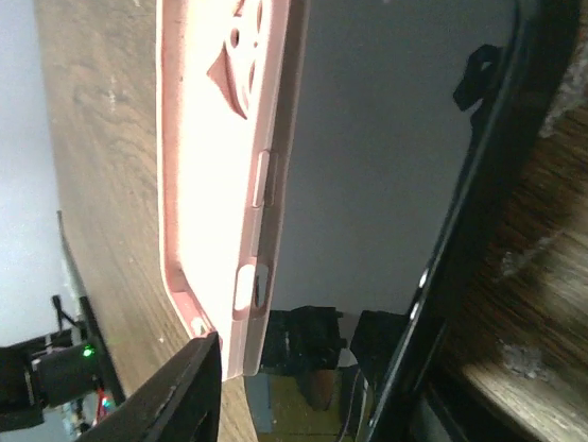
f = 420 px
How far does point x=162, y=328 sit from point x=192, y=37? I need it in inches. ~7.6 in
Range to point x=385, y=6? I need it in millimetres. ~77 mm
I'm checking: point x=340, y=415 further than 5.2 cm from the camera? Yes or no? yes
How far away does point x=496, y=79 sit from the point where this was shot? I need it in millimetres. ~61 mm
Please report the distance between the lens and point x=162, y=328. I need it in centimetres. ~27.5 cm
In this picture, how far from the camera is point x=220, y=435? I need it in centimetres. ~21.7 cm
